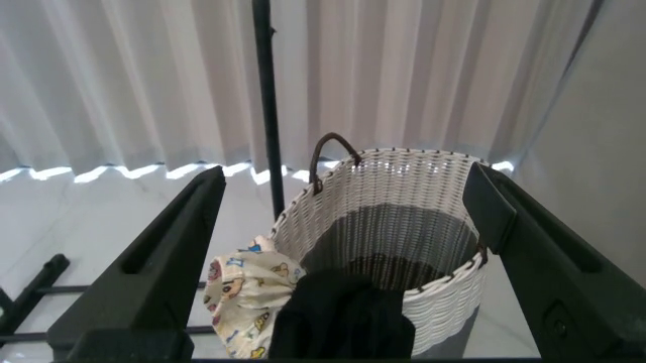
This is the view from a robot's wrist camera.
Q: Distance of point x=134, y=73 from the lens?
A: 114.5 cm
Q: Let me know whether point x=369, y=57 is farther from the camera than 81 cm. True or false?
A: true
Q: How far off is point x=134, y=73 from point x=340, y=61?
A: 73.8 cm
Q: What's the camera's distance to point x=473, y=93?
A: 124.2 cm
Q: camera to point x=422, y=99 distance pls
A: 124.9 cm
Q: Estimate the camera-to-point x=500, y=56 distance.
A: 115.6 cm
